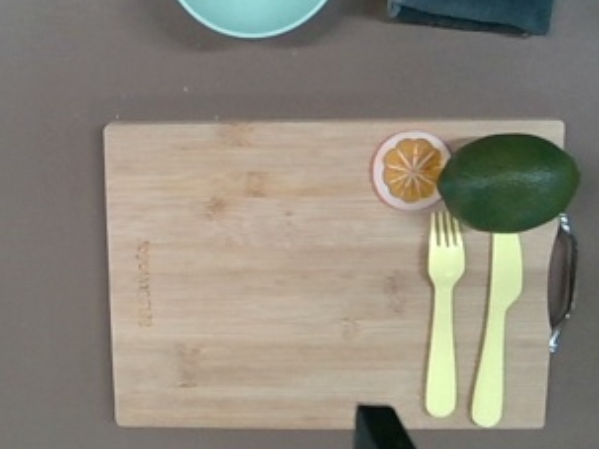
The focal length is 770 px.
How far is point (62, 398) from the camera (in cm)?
61.2
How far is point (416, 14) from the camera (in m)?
0.55
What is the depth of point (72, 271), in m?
0.59
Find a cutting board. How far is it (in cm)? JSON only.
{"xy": [271, 289], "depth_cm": 57.3}
